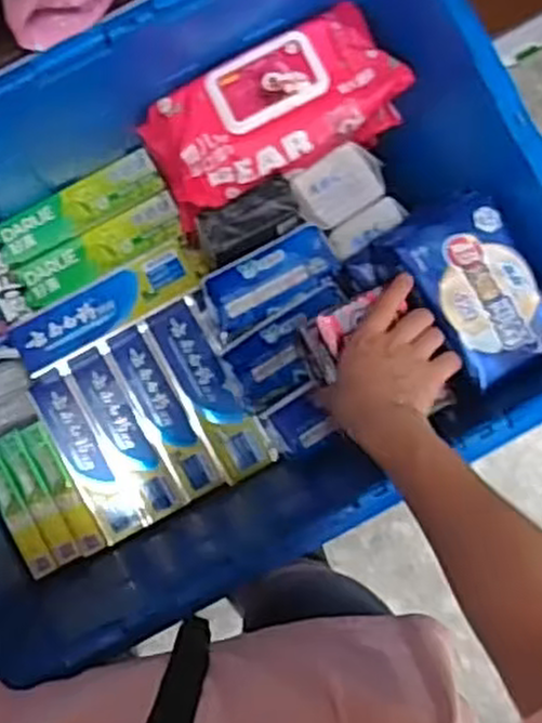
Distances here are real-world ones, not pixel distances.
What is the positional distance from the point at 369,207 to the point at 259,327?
163 millimetres

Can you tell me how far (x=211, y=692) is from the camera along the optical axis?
454mm

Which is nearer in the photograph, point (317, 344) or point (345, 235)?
point (317, 344)

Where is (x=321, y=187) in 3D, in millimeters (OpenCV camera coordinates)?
(47, -166, 813)

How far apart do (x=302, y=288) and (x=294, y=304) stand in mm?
17

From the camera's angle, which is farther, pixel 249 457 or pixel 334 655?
pixel 249 457

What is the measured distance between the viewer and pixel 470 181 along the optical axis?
76.4 cm

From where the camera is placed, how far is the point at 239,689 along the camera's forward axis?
45.5 centimetres

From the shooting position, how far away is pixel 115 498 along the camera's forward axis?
2.790 feet

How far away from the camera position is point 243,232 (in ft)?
2.508

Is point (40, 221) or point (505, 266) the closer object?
point (505, 266)

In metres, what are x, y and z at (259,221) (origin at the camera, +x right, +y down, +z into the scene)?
(-0.012, -0.127, 0.766)

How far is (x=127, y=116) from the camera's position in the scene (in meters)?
0.769

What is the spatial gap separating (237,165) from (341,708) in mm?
461

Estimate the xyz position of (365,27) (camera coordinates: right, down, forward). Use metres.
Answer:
(0.081, -0.292, 0.751)

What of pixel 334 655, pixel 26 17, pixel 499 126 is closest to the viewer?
pixel 334 655

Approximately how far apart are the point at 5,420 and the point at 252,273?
32.6cm

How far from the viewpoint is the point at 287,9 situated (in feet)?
2.460

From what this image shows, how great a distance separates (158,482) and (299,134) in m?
0.373

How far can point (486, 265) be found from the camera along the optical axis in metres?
0.699

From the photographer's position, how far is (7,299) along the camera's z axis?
0.798 m

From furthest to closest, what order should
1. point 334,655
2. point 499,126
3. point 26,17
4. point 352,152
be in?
point 352,152, point 499,126, point 26,17, point 334,655

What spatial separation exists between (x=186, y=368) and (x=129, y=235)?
147 millimetres
